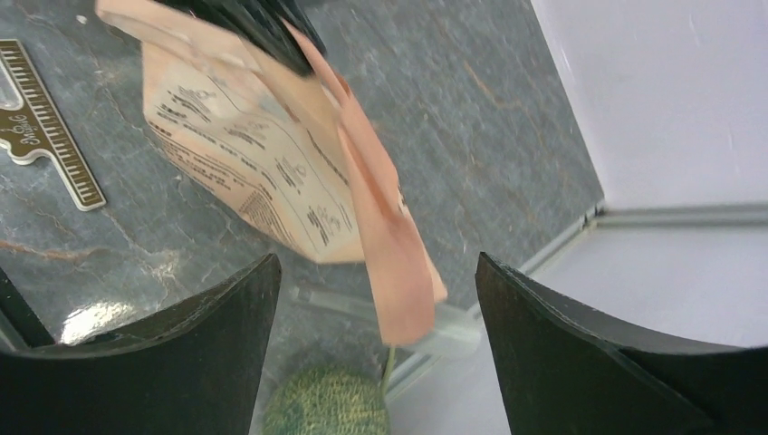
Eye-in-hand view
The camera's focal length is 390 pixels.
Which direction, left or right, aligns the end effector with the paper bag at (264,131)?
left
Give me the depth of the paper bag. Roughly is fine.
0.27 m
